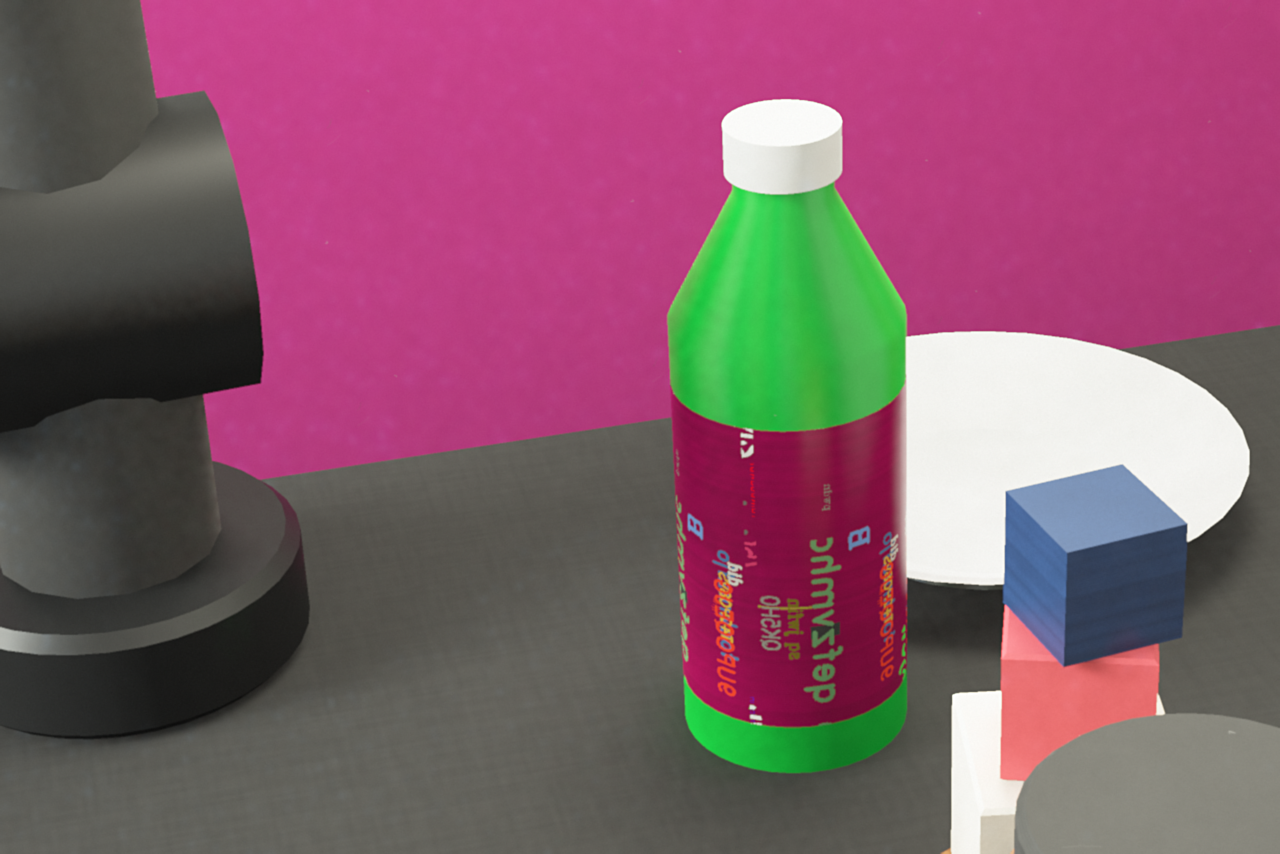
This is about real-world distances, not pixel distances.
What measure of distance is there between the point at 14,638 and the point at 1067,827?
0.378 metres

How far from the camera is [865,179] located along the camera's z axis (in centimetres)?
116.8

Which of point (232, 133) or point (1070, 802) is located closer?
point (1070, 802)

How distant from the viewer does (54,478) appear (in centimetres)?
78.2

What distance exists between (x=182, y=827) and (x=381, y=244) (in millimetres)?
412

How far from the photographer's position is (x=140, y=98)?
2.503 feet

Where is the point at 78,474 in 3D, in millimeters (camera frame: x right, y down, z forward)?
(-155, 13, 782)

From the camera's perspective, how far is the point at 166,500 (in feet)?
2.614

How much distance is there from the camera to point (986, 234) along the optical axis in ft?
3.913

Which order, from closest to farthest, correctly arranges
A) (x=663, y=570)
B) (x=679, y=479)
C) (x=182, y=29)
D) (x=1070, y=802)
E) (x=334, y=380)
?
(x=1070, y=802) < (x=679, y=479) < (x=663, y=570) < (x=182, y=29) < (x=334, y=380)

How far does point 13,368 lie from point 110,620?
0.082 metres

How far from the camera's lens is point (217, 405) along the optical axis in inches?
45.16

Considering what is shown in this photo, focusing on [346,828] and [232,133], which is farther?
[232,133]

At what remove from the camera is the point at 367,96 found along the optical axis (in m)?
1.101

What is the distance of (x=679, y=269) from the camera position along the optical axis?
3.828 ft

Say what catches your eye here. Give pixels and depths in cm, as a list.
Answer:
- bottle [790,461]: 72.4 cm

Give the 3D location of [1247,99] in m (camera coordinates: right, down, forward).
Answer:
(0.256, -0.138, 1.192)

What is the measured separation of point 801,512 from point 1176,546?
0.161 metres
